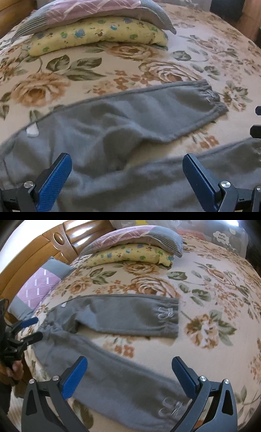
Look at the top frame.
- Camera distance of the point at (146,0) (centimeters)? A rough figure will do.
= 41
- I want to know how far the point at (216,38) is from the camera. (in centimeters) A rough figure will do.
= 63
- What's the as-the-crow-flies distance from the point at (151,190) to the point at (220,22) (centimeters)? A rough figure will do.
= 145
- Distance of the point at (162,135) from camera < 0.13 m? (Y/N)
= N
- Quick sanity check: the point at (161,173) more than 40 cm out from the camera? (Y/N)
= N
